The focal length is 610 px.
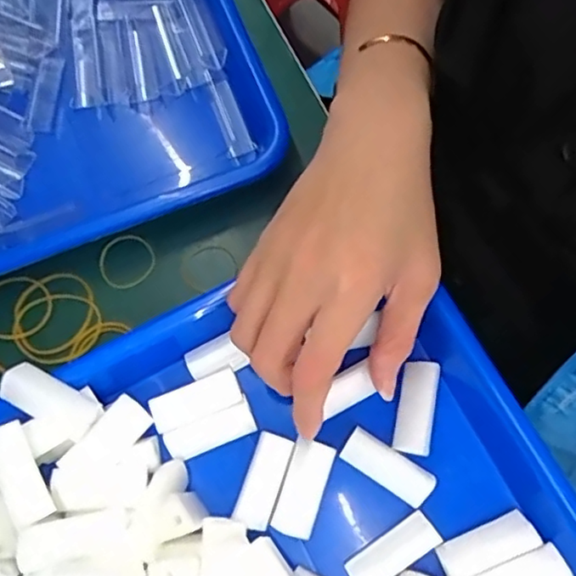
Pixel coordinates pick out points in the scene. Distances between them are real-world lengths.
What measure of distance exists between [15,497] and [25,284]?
124 mm

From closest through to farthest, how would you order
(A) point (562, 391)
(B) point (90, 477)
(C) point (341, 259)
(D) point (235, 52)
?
(C) point (341, 259), (B) point (90, 477), (A) point (562, 391), (D) point (235, 52)

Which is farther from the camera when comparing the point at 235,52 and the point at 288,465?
the point at 235,52

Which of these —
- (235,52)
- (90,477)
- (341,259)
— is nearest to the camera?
(341,259)

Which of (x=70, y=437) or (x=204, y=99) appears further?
(x=204, y=99)

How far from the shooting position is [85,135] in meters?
0.386

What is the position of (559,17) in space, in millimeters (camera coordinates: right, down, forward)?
(105, -105, 235)

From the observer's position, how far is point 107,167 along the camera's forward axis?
37.2 cm

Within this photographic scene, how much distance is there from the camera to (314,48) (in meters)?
0.974

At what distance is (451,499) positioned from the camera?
299mm

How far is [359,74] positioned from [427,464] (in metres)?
0.201

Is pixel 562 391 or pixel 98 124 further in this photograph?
pixel 98 124

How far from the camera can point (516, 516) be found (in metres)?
0.292

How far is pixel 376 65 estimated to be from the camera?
31.7 centimetres

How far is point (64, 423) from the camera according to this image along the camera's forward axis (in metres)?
0.296

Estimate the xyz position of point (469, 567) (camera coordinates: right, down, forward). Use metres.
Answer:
(0.084, 0.129, 0.281)

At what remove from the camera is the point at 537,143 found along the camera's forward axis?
0.266 m

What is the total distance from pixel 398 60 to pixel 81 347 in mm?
233

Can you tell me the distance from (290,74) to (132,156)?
11.2 cm

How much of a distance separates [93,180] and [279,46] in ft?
0.482

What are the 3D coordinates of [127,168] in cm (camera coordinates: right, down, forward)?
(-9.9, -7.3, 37.3)

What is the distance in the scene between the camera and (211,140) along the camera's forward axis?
1.229ft

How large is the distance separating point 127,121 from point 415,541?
29.7 cm
